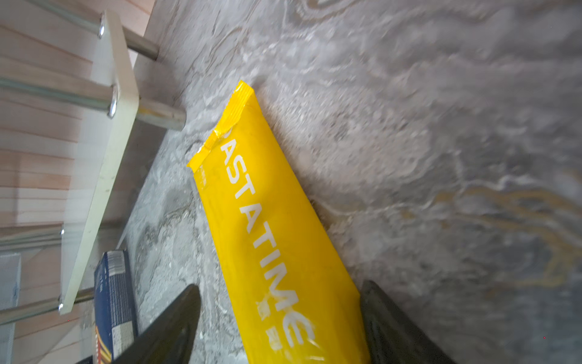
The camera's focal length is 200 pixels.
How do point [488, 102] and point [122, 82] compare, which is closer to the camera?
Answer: Point [488, 102]
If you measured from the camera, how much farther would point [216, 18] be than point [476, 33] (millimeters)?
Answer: 126 mm
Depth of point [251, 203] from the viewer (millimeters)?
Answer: 117 mm
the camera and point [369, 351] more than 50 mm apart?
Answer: Yes
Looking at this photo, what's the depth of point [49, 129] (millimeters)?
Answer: 470 mm
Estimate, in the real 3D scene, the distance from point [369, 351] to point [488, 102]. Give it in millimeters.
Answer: 105 mm
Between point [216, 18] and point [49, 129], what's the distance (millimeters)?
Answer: 536 mm
